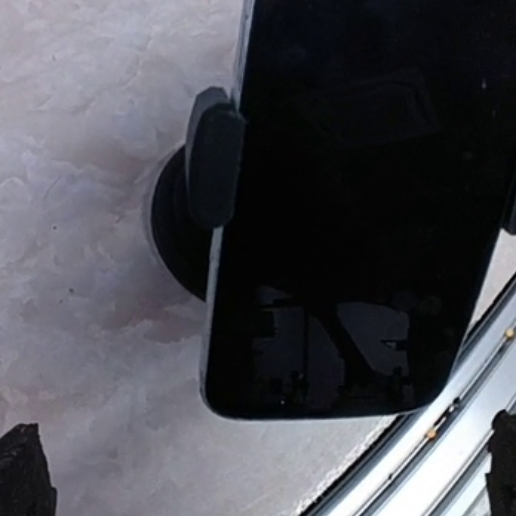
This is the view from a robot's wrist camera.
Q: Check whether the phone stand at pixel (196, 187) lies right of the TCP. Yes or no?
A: No
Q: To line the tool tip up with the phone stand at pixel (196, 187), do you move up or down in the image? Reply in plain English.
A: Going by the hand-eye camera, the hand must shift toward the phone stand at pixel (196, 187) up.
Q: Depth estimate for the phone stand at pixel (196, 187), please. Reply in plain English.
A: The phone stand at pixel (196, 187) is at a depth of 10.2 centimeters.
